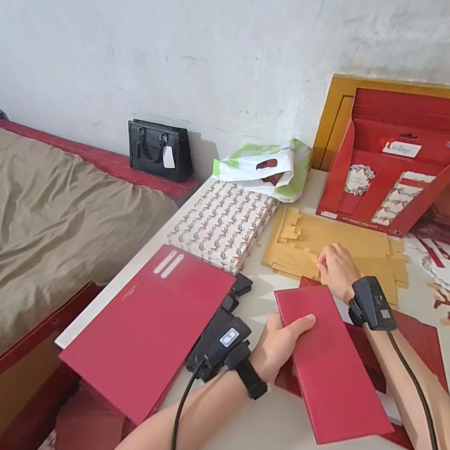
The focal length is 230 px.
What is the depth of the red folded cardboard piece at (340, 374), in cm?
31.1
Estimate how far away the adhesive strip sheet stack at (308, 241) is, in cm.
51.1
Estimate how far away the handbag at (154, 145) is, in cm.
98.8
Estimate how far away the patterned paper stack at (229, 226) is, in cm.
56.6
